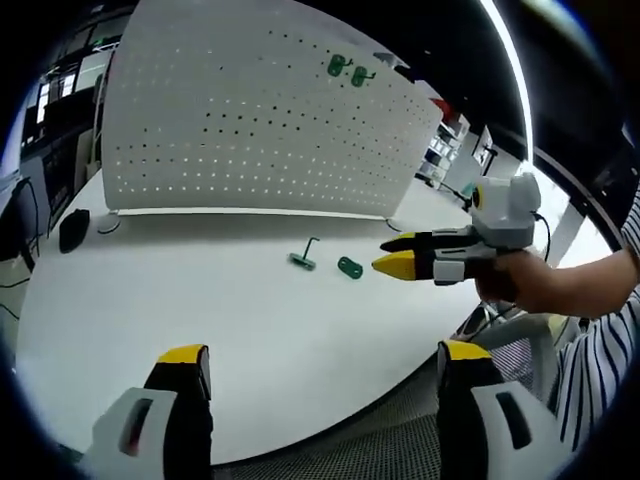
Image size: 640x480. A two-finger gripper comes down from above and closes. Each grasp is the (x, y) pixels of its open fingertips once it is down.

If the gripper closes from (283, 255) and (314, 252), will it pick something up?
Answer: Yes

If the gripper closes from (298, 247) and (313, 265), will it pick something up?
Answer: Yes

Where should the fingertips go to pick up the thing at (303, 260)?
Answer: [[284, 257], [316, 256]]

